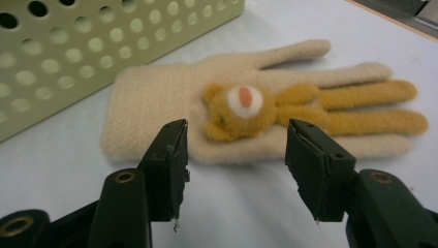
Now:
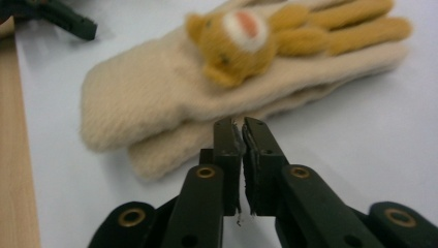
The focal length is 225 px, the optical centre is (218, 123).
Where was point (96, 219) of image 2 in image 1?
out of view
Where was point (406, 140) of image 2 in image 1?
out of view
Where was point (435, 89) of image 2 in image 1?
out of view
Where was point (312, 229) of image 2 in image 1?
on the gripper
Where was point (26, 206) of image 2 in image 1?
out of view
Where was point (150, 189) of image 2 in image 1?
out of view
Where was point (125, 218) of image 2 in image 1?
on the gripper
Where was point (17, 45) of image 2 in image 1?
out of view
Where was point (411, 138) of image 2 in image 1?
out of view
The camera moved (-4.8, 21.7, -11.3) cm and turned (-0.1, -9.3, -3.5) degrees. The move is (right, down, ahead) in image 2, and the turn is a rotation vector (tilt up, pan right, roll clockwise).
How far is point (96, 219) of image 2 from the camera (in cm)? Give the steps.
In image 1: out of view, so can't triangulate
Depth by eye ≈ 13.2 cm
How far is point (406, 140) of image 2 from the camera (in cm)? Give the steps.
In image 1: out of view, so can't triangulate
Depth by eye ≈ 12.4 cm
